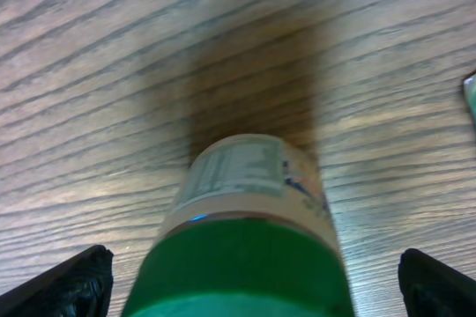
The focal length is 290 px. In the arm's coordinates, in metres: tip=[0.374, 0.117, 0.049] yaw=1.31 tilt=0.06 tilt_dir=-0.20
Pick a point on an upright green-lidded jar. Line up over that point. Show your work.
Upright green-lidded jar: at (249, 238)
Where the gripper would land: (263, 175)
Error right in the picture ≈ -0.003 m
Error up in the picture ≈ 0.024 m (measured parallel to the ground, though from here the point appears below the landing spot)
Picture right, in the arm's axes = (cos(yaw), sin(yaw)) = (cos(1.31), sin(1.31)) = (0.258, 0.966)
Picture up, in the arm's axes = (-sin(yaw), cos(yaw)) = (-0.966, 0.258)
Move = error right × picture right + error up × picture up = -0.003 × (0.258, 0.966) + 0.024 × (-0.966, 0.258) = (-0.024, 0.003) m
Target = tip + move = (0.374, 0.117) + (-0.024, 0.003) = (0.350, 0.120) m
Length of the move = √((-0.024)² + 0.003²) = 0.024 m
Lined up before the move (within 0.02 m)? 0.024 ≥ 0.02, so no
